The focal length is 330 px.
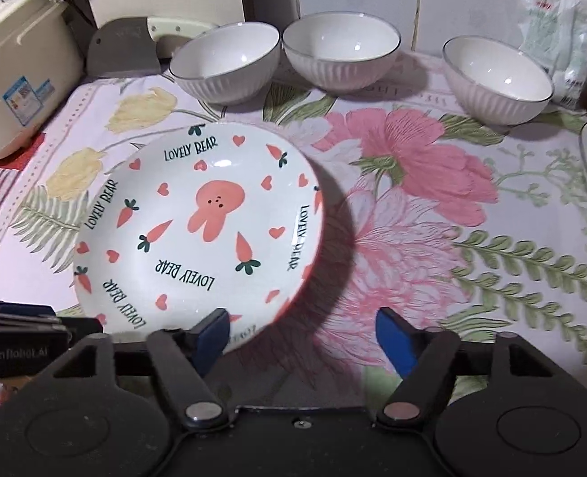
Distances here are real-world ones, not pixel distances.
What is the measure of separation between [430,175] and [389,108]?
3.54 inches

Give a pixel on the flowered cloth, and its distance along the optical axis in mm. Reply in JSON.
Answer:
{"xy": [419, 216], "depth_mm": 241}

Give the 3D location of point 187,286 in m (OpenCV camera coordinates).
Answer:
(-0.076, 0.034, 0.228)

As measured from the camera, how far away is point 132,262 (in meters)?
0.244

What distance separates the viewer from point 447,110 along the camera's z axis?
0.298 metres

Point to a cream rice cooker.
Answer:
(6,77)

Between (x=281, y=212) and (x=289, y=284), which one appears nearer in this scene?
(x=289, y=284)

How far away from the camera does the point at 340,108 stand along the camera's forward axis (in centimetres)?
31.0

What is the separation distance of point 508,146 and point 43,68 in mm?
607

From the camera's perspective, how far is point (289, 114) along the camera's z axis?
31.2 centimetres

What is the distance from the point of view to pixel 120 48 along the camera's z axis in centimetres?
37.8

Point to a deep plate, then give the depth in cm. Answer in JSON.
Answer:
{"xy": [199, 238], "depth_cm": 24.6}

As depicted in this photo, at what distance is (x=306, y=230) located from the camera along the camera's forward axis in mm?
219

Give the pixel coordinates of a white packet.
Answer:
[562, 41]

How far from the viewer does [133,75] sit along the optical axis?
403 mm

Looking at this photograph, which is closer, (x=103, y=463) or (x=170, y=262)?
(x=103, y=463)

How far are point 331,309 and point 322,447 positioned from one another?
16.7 centimetres

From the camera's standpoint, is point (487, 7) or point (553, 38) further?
point (487, 7)

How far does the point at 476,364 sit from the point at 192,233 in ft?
0.714

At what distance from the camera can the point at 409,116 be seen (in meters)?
0.295

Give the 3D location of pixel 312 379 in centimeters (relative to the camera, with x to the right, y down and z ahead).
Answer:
(1.1, 8.7, 19.4)
